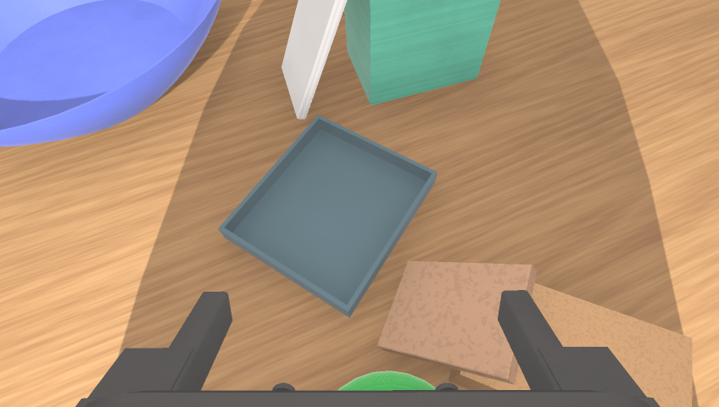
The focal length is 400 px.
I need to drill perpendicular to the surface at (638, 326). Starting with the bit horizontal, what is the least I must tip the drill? ~90 deg.
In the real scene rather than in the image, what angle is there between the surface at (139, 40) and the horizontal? ~0 deg.
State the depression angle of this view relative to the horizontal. ~61 deg.
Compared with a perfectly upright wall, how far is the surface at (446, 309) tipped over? ~49 deg.
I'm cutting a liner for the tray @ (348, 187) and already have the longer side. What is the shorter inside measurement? ~3 in.
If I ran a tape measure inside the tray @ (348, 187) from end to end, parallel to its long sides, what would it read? ~4 in.
